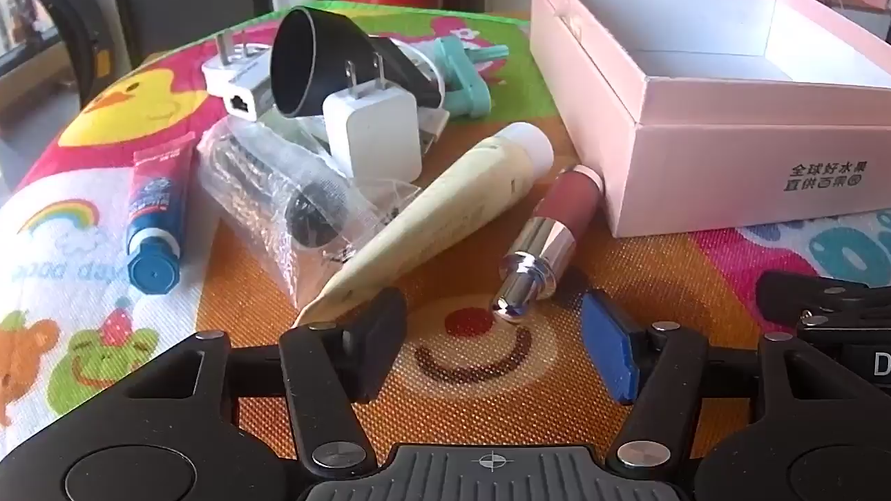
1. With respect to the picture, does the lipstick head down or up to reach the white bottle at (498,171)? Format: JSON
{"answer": "up"}
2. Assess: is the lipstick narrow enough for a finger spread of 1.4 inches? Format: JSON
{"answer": true}
